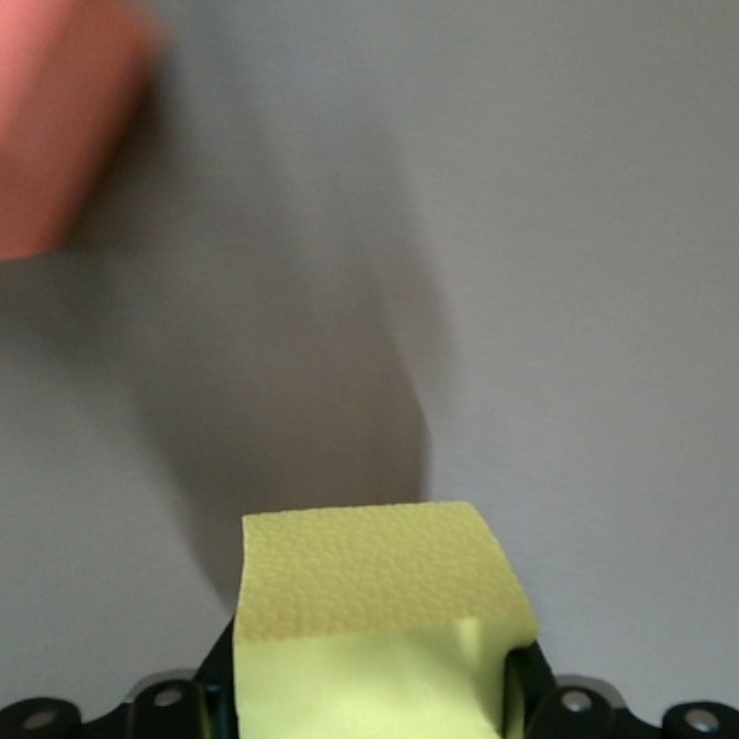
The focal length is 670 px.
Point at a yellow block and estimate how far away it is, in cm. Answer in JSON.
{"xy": [381, 613], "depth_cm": 12.5}
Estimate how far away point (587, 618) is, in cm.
23.2
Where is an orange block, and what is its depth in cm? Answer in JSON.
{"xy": [0, 89], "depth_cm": 11.2}
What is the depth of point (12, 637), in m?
0.199
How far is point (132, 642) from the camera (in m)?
0.206
